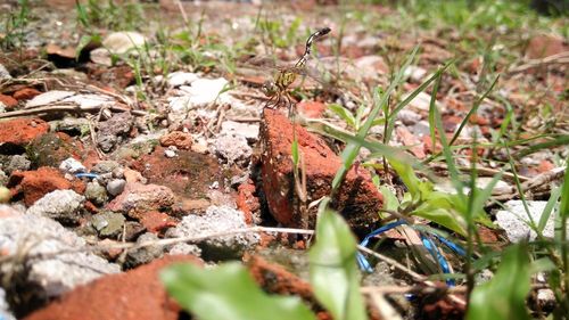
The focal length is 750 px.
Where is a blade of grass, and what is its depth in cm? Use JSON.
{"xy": [367, 125], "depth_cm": 33.3}
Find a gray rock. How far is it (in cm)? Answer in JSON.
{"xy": [215, 227], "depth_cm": 33.3}
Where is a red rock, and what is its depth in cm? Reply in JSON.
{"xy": [316, 175], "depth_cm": 32.8}
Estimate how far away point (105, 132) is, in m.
0.396
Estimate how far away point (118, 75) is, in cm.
48.0
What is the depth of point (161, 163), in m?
0.382
